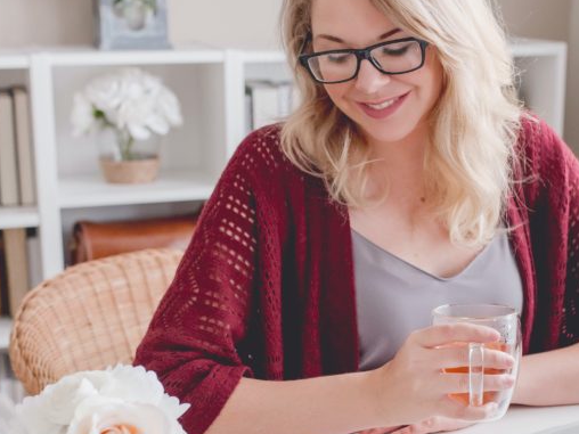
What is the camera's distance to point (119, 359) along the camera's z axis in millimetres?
1867

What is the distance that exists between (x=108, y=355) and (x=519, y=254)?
81 cm

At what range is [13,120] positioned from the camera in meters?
2.54

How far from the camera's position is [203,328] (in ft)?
4.48

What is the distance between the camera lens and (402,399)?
44.9 inches

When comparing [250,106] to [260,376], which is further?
[250,106]

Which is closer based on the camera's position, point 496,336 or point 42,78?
point 496,336

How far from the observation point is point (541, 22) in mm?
3048

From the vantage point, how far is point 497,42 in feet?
4.98

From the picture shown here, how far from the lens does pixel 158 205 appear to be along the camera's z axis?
2865mm

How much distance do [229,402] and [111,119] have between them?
1439 millimetres

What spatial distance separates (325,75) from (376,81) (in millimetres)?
91

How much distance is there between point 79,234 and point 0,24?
24.1 inches

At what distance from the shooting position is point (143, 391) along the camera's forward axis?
0.87 metres

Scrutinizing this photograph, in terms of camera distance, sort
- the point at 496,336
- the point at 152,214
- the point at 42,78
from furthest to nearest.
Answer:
1. the point at 152,214
2. the point at 42,78
3. the point at 496,336

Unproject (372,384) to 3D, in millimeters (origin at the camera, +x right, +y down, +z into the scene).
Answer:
(105, 212, 1208)

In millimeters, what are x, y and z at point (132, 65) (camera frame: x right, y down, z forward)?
(-438, -425, 2690)

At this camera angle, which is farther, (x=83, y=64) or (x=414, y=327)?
(x=83, y=64)

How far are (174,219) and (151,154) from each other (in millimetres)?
208

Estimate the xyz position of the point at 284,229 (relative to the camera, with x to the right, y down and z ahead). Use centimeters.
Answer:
(-1, 2, 150)

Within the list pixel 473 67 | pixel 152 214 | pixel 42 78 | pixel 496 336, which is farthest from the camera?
pixel 152 214

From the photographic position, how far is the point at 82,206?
2.68m

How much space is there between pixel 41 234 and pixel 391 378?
1.55m
